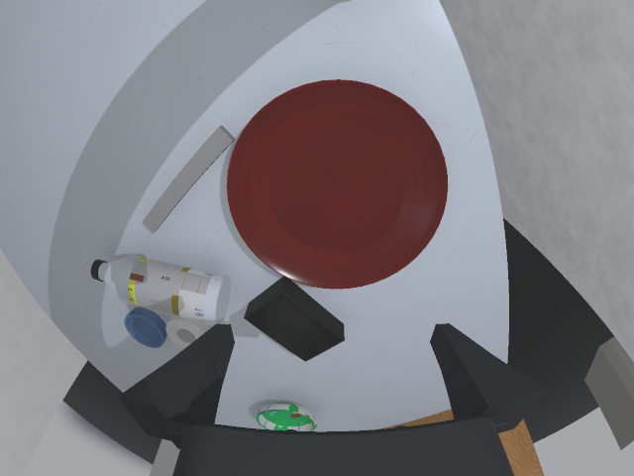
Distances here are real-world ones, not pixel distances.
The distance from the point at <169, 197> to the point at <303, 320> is 239 mm.
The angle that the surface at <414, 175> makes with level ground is 22 deg.
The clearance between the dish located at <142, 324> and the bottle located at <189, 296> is 53 mm.
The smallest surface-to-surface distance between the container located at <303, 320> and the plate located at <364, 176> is 13 mm.
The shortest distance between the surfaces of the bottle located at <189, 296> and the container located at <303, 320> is 26 mm.
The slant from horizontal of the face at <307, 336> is 0 deg.
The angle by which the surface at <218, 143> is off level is 0 deg.
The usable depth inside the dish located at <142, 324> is 16 mm.
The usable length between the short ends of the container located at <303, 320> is 110 mm.
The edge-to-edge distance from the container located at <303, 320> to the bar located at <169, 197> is 156 mm.
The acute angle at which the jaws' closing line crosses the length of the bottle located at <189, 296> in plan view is 9 deg.
